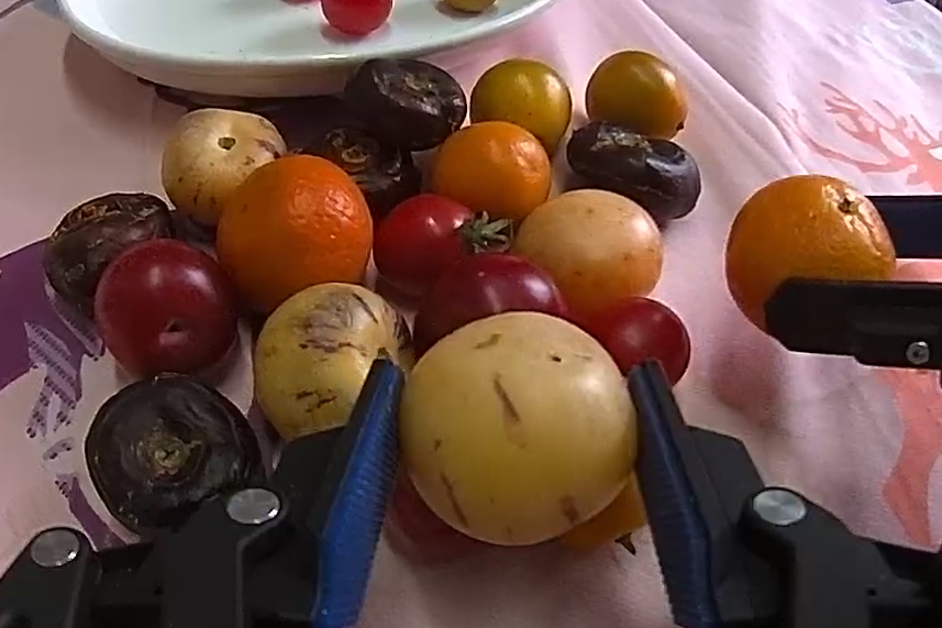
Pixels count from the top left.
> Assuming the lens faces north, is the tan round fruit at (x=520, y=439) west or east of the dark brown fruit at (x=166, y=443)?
East.
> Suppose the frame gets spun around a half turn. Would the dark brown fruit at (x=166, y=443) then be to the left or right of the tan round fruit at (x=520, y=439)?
Right.
